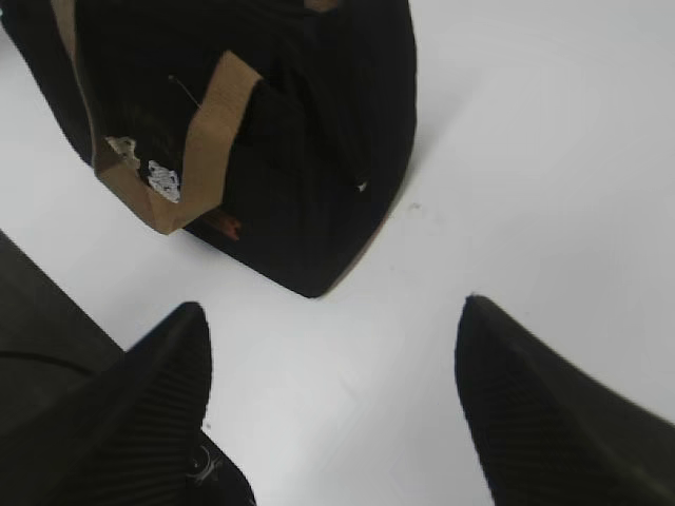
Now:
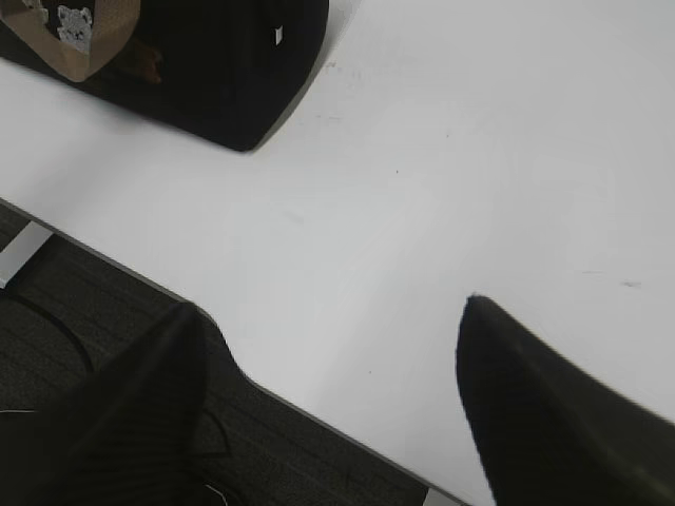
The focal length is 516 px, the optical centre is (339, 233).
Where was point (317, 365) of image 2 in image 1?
out of view
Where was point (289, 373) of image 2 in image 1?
out of view
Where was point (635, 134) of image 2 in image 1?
out of view
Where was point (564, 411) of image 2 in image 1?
on the gripper
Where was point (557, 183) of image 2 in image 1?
hidden
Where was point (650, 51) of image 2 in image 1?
out of view
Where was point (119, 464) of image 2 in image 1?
on the gripper
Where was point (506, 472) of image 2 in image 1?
on the gripper
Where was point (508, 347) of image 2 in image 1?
on the gripper
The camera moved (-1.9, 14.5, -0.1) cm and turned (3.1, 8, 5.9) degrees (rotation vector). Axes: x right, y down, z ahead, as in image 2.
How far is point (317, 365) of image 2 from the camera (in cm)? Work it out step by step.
Same point in image 1: out of view, so can't triangulate
Estimated depth ~ 28.7 cm
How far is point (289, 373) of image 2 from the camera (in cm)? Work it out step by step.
Same point in image 1: out of view, so can't triangulate
Estimated depth ~ 28.4 cm
